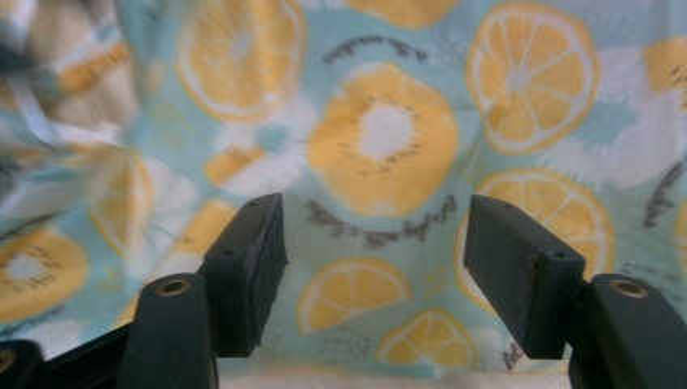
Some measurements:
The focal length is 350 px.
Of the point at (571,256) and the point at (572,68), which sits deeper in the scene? The point at (572,68), it's more distant.
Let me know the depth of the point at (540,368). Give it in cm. About 11.4 centimetres from the camera.
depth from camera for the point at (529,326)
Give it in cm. The camera is 7.3 centimetres from the point at (529,326).
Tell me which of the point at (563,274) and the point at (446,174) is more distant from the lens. The point at (446,174) is farther.
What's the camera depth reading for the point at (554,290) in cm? 7.0 centimetres, roughly.
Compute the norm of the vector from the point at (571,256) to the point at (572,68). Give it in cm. They're about 12.4 centimetres apart.
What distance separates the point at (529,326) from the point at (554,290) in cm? Approximately 1.0 centimetres.
